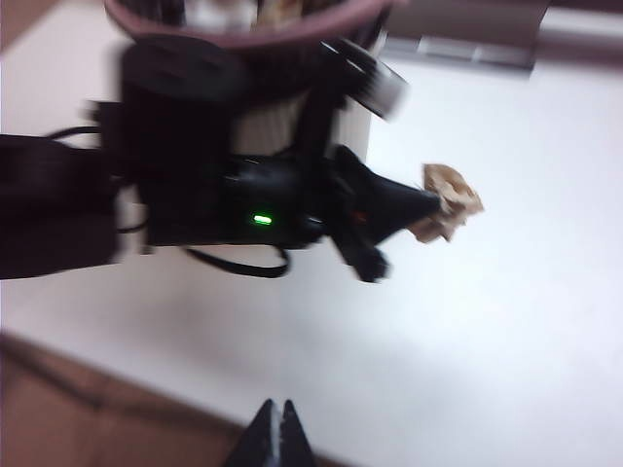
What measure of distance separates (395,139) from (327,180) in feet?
1.20

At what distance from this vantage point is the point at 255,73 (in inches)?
12.40

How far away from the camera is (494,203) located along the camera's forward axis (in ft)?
1.74

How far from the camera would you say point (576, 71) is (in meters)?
0.65

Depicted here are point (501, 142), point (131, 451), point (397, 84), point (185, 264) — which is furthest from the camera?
point (131, 451)

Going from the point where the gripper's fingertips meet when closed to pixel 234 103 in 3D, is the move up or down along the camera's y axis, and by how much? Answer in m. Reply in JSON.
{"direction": "up", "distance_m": 0.100}

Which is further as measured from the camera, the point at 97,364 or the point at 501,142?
the point at 501,142

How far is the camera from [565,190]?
53.2cm

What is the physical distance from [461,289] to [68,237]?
0.38 m

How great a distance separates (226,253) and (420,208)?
284mm

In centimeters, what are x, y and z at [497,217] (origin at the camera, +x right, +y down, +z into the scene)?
(21.1, -1.7, 51.7)

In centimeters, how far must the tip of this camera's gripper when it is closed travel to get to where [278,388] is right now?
35.2

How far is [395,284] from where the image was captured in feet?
1.57

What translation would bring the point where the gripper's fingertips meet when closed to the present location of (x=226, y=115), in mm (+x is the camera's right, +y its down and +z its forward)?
(-35, -94, 119)

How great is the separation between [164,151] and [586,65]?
680 millimetres

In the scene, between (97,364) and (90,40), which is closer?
(97,364)

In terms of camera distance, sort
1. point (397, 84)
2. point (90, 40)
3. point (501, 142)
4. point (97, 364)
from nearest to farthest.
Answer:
point (397, 84)
point (97, 364)
point (501, 142)
point (90, 40)

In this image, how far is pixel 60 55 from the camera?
788 mm

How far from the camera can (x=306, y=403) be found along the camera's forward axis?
16.44 inches

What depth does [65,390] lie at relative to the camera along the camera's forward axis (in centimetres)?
113.2

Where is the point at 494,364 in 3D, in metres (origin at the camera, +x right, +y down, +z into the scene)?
(0.169, 0.126, 0.424)

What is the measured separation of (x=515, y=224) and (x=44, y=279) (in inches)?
21.69

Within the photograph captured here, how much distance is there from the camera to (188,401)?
1.404 ft

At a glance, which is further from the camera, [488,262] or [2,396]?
[2,396]

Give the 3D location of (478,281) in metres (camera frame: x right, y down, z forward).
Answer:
(0.172, 0.053, 0.474)

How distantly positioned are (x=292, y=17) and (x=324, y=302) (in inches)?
10.89

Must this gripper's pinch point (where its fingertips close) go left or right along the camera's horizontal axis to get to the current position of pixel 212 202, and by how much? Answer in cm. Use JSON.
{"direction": "left", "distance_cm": 4.9}
